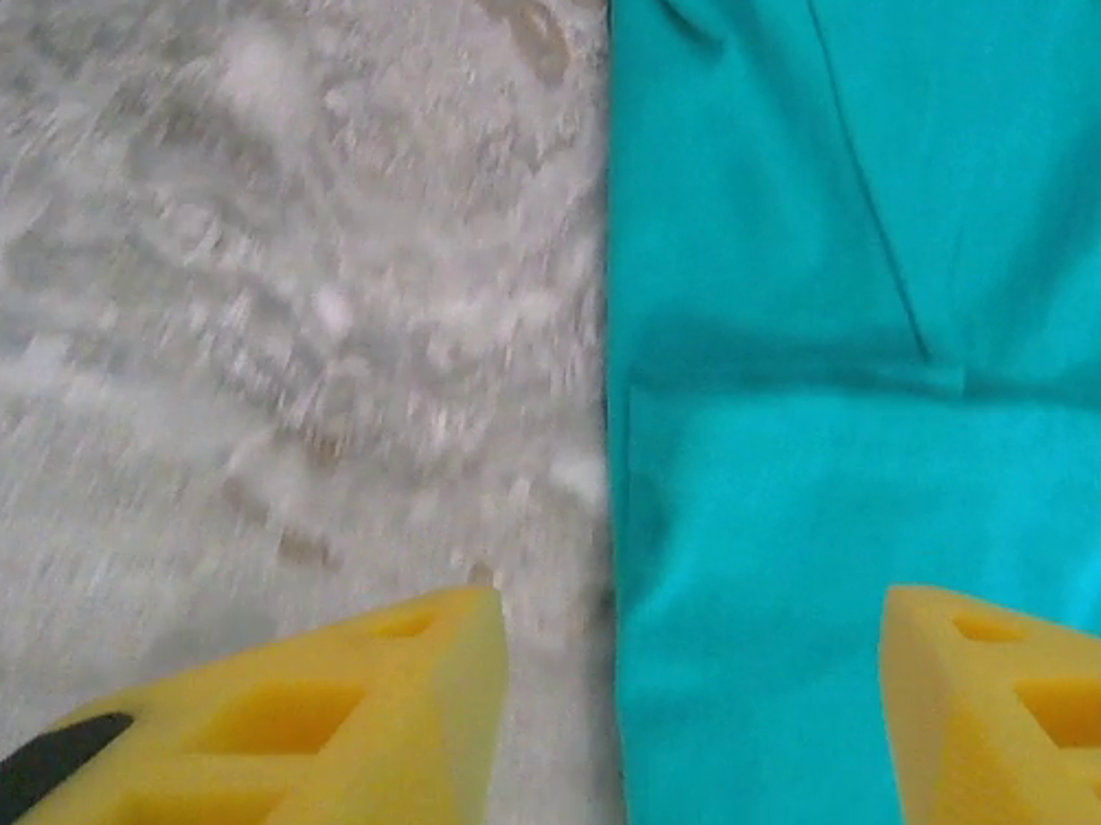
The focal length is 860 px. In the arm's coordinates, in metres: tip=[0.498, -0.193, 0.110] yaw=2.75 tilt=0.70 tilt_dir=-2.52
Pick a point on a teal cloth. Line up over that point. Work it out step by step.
Teal cloth: at (963, 281)
Spot straight below the gripper: (512, 536)
Gap right in the image ≈ 0.112 m
Gap up in the image ≈ 0.058 m
Image right, in the arm's axes = (cos(yaw), sin(yaw)) = (cos(2.75), sin(2.75)) = (-0.924, 0.382)
Image up, in the arm's axes = (-sin(yaw), cos(yaw)) = (-0.382, -0.924)
Move = gap right × image right + gap up × image up = 0.112 × (-0.924, 0.382) + 0.058 × (-0.382, -0.924) = (-0.126, -0.011) m
New position = tip + move = (0.498, -0.193) + (-0.126, -0.011) = (0.372, -0.204) m
Distance to move = √((-0.126)² + (-0.011)²) = 0.126 m
Lined up already (within 0.02 m)? 0.126 ≥ 0.02, so no
